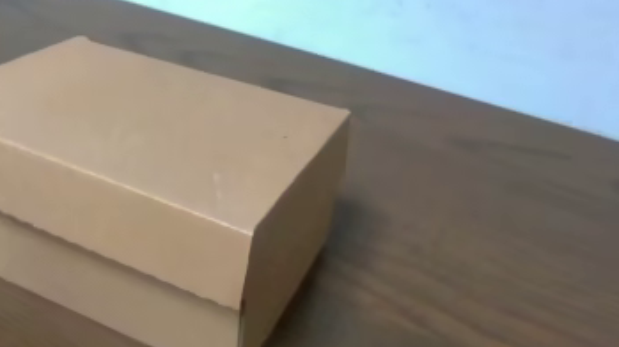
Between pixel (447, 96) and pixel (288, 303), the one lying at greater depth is pixel (447, 96).
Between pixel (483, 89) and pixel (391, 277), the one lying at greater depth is pixel (483, 89).
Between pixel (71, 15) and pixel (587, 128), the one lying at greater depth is pixel (71, 15).
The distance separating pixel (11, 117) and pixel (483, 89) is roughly 472 millimetres.
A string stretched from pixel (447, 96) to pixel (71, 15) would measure 458 millimetres.
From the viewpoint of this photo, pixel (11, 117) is 271 millimetres away.
